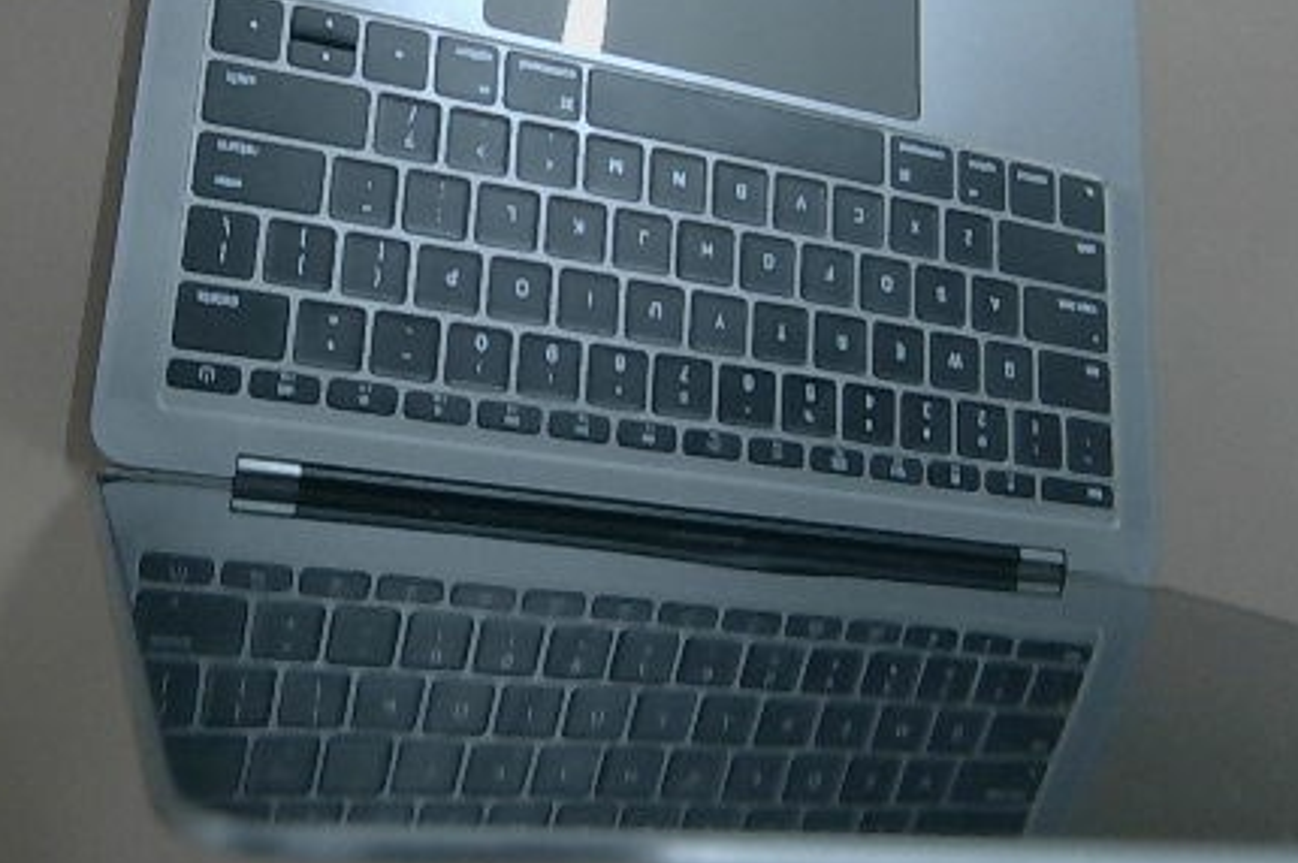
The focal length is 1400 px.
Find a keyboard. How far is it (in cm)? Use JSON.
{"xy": [448, 227], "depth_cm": 35.4}
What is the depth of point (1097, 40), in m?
0.446
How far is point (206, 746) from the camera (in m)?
0.136
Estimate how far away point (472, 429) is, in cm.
34.7
